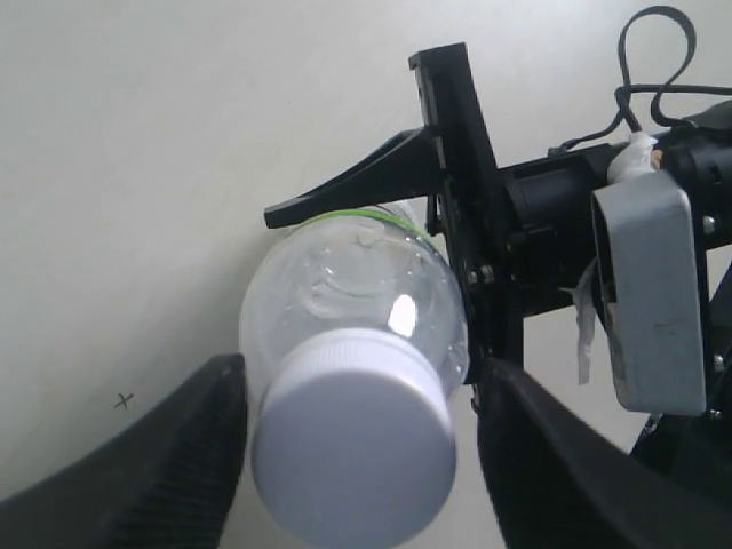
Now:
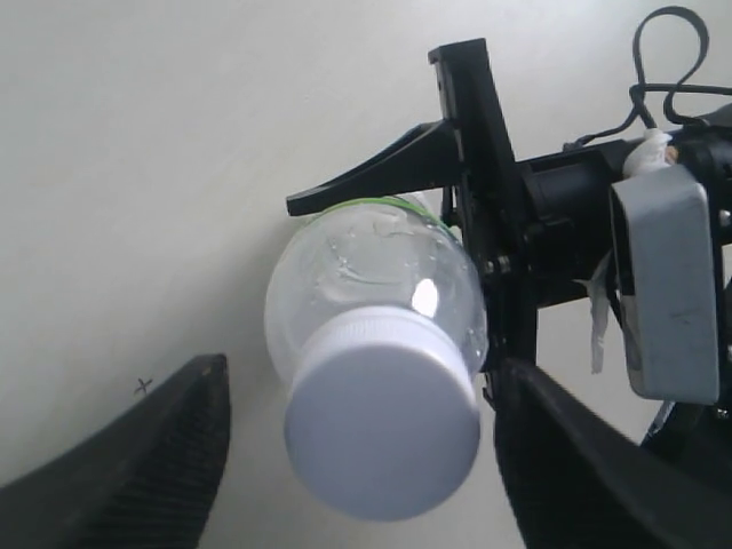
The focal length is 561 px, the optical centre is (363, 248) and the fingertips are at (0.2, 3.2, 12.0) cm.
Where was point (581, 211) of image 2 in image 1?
[565, 218]
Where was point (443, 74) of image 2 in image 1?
[423, 81]
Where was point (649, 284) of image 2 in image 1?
[631, 293]
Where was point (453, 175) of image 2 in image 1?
[435, 183]
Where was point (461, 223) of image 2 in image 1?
[445, 231]
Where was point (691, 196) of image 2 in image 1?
[674, 202]
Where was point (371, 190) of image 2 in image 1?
[352, 199]
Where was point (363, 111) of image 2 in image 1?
[347, 115]
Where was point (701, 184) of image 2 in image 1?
[684, 190]
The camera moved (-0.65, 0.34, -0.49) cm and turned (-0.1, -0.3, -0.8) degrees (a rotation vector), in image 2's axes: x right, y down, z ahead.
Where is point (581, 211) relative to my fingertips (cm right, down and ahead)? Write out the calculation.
In image 1: (565, 218)
Lens distortion: small
Without the rotation = (565, 218) rotated by (0.1, 0.3, 0.8) degrees = (569, 220)
Parallax in x = 569 - 581 = -12 px
Pixels from centre = 569 - 363 = 206 px
Depth = (focal length * move right - pixels from centre * move ahead) / parallax = (561 * (-0.65) - 206 * (-0.49)) / (-12) = (-364.65 - (-100.94)) / (-12) = -263.71 / (-12) = 22.0 cm
Right of the camera = (x - centre x) * depth / focal length = (581 - 363) * 22.0 / 561 = 8.5 cm
Down from the camera = (y - centre y) * depth / focal length = (211 - 248) * 22.0 / 561 = -1.5 cm
Offset = (right, down, depth) - fingertips = (8.5, -1.5, 22.0) - (0.2, 3.2, 12.0) = (8.3, -4.7, 10.0) cm
Between the fingers? no
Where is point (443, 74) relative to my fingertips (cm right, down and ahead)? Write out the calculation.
In image 1: (423, 81)
Lens distortion: small, but the shift is too small to rely on once the turn is undone
Depth by eye ≈ 22.8 cm
Right of the camera = (x - centre x) * depth / focal length = (443 - 363) * 22.8 / 561 = 3.3 cm
Down from the camera = (y - centre y) * depth / focal length = (74 - 248) * 22.8 / 561 = -7.1 cm
Offset = (right, down, depth) - fingertips = (3.3, -7.1, 22.8) - (0.2, 3.2, 12.0) = (3.1, -10.3, 10.8) cm
Between the fingers? no
